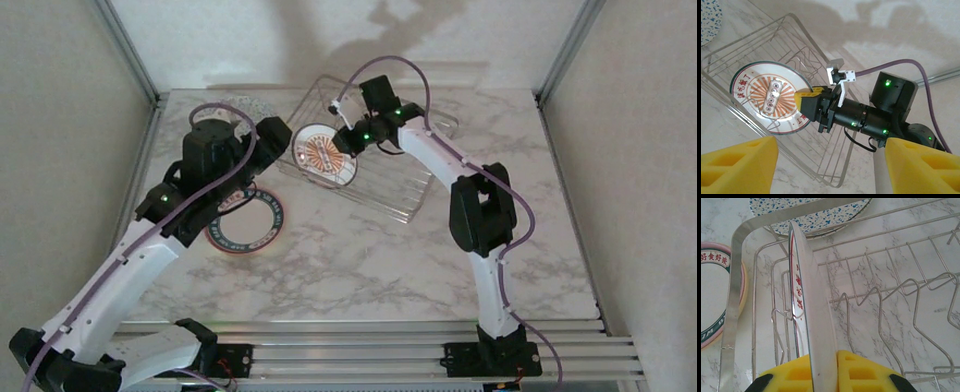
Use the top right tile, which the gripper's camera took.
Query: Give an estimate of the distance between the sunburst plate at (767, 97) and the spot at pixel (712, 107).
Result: From the sunburst plate at (767, 97) to the spot at pixel (712, 107) it is 4.6 inches.
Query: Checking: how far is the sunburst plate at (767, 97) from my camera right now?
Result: In this image, the depth of the sunburst plate at (767, 97) is roughly 13.4 inches.
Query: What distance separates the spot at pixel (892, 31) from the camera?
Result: From the viewpoint of this photo, the spot at pixel (892, 31) is 21.6 inches away.
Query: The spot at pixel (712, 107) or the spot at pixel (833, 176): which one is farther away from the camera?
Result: In this photo, of the spot at pixel (712, 107) and the spot at pixel (833, 176), the more distant one is the spot at pixel (833, 176).
